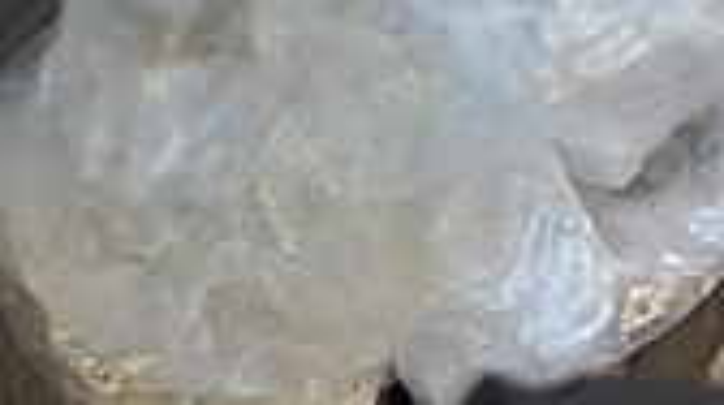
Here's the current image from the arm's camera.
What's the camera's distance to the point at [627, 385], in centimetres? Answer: approximately 7.2 centimetres
